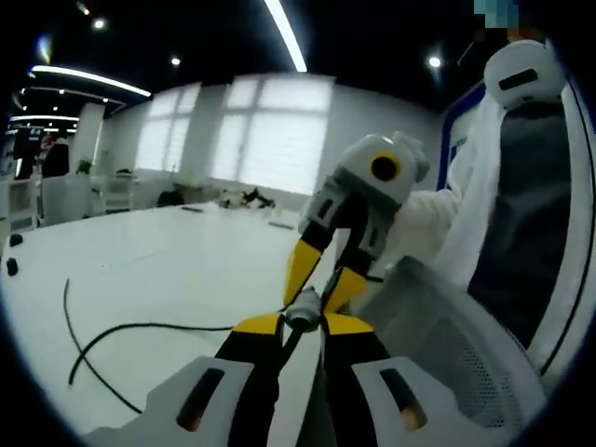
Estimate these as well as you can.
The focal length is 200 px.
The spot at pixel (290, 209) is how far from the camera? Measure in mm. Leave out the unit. 2592
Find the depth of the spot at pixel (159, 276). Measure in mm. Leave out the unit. 424
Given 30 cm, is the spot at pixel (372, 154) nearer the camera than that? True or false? True.
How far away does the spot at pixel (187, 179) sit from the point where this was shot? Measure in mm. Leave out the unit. 2452
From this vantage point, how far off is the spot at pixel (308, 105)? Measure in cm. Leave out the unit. 229.4
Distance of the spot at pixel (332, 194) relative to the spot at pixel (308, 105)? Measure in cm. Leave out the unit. 263.2
